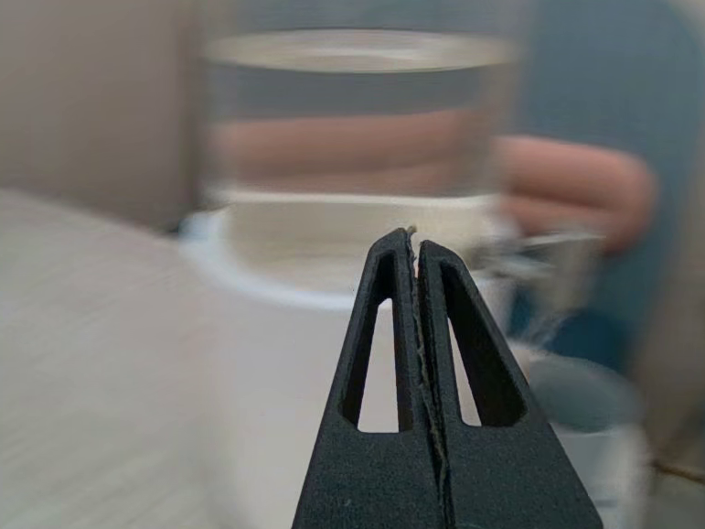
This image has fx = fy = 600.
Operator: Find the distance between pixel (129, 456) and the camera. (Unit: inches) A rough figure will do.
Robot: 22 in
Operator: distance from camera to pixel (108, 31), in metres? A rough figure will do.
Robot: 1.32 m
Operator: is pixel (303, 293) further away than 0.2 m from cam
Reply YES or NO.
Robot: YES
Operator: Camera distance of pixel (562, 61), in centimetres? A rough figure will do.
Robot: 123 cm
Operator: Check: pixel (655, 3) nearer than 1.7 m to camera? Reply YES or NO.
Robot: YES
